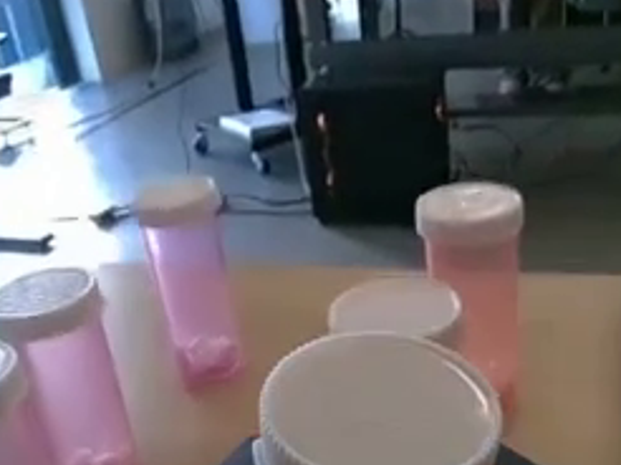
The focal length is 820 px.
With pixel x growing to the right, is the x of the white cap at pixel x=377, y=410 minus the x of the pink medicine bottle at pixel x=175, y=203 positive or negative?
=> positive
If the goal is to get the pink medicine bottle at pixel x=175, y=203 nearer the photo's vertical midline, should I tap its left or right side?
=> left
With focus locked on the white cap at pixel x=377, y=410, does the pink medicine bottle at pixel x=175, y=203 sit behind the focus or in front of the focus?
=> behind the focus
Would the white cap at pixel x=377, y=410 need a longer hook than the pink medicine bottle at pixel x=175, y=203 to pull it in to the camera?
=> no
